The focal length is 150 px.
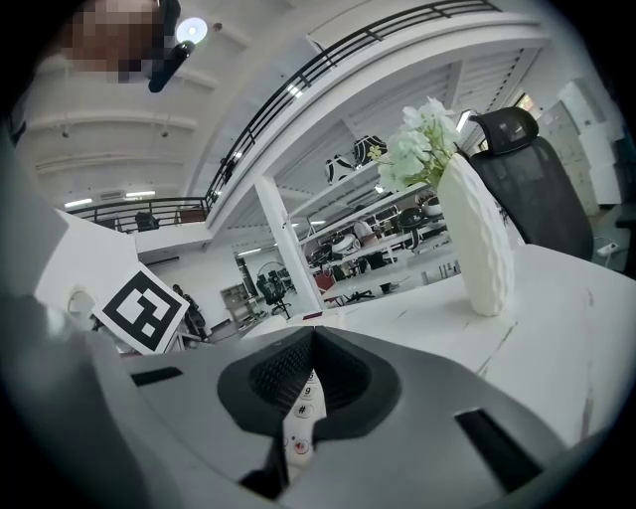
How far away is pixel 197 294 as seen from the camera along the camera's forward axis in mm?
3671

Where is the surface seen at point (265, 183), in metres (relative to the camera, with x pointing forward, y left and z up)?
(2.096, 0.773, 1.050)

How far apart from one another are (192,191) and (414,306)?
22.554 feet

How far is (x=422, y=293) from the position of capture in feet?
0.89

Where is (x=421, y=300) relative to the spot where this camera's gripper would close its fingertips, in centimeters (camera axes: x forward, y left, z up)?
(14.6, -21.5, -4.3)

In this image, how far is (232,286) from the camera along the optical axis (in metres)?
4.56

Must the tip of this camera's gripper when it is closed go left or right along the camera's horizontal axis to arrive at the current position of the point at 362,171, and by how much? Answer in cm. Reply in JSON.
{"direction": "right", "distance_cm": 49.1}

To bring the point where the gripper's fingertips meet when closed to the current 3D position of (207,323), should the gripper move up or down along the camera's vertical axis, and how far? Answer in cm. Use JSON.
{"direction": "down", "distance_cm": 204.8}

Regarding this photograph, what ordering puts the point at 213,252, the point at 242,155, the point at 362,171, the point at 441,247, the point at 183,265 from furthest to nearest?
the point at 213,252
the point at 183,265
the point at 242,155
the point at 441,247
the point at 362,171

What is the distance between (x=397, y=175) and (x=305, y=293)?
2093 millimetres

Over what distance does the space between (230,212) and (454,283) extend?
3340 mm

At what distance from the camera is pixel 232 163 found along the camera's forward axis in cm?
286.3

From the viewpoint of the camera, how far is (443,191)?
0.14 metres

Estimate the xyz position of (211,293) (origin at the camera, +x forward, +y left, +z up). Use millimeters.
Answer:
(4006, 3281, -1294)

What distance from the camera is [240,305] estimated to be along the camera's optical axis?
14.863 ft

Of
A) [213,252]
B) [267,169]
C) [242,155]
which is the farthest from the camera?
[213,252]

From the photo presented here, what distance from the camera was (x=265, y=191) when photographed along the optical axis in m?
2.08

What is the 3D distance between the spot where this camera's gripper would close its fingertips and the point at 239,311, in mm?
5389

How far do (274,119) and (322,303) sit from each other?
10.423 feet

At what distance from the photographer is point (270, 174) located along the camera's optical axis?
215.7cm

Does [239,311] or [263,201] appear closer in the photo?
[263,201]

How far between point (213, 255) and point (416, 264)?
17.834ft

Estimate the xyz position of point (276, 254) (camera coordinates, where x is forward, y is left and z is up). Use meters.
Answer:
(7.854, 2.137, -0.094)

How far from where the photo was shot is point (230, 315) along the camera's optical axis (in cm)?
419.0

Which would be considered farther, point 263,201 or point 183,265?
point 183,265

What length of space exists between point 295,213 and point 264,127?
69.72 inches
